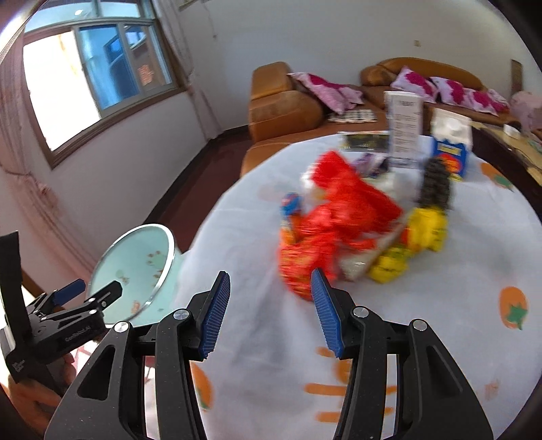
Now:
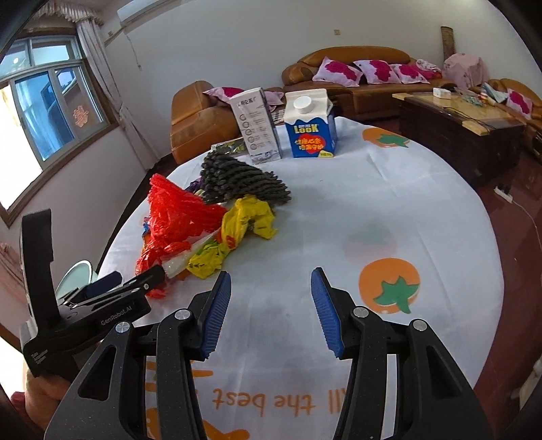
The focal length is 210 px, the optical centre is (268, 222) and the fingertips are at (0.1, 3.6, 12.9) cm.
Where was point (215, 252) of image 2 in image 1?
[406, 258]
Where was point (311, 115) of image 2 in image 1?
[457, 139]
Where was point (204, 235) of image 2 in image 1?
[377, 234]
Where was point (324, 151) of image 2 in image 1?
[457, 175]
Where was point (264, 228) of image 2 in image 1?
[438, 241]
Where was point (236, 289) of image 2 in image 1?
[405, 298]
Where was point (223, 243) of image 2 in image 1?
[410, 249]
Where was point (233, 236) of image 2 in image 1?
[420, 243]
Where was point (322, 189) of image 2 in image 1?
[463, 212]
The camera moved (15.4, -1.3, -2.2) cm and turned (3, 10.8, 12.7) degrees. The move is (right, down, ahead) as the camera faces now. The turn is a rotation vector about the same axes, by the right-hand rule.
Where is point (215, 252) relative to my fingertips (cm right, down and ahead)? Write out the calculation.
Match in image 1: (406, 258)
Lens distortion: too large to triangulate
Depth by eye: about 20.8 cm
Right of the camera: about -5.4 cm
Down from the camera: about 3.1 cm
From the fingertips = (right, down, depth) - fingertips = (-5.4, 3.1, 20.8) - (0.1, 3.6, 12.9) = (-5.5, -0.5, 7.9) cm
Between the fingers? no
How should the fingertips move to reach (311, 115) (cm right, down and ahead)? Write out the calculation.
Match in image 1: (457, 139)
Lens distortion: too large to triangulate
Depth by eye: about 28.4 cm
Right of the camera: about 6.5 cm
Down from the camera: about -16.1 cm
From the fingertips = (right, down, depth) - fingertips = (6.5, -16.1, 28.4) - (0.1, 3.6, 12.9) = (6.4, -19.7, 15.5) cm
Between the fingers? no
